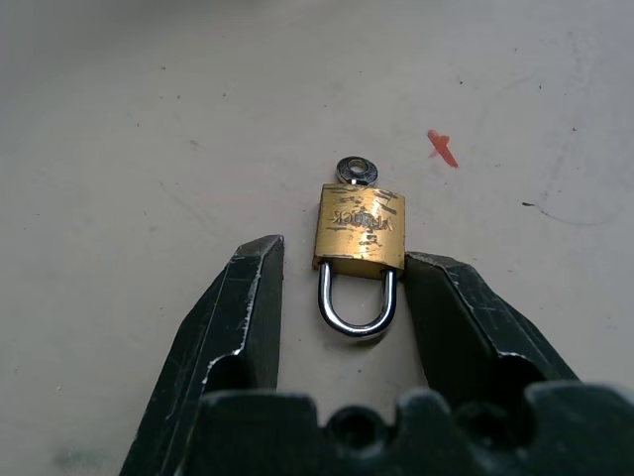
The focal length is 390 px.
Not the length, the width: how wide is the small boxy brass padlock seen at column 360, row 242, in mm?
23 millimeters
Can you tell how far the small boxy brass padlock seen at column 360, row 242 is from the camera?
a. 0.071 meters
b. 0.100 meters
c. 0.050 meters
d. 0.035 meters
b.
